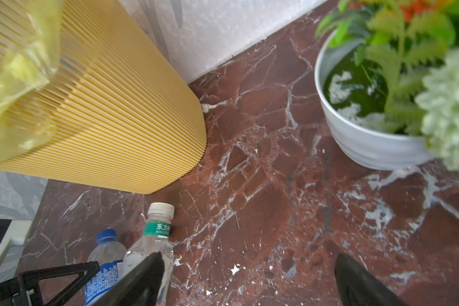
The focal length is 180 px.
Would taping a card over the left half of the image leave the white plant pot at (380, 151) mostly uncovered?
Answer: yes
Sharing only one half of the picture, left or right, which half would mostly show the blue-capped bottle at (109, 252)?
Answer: left
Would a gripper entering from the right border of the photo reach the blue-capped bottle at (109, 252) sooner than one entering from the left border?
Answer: no
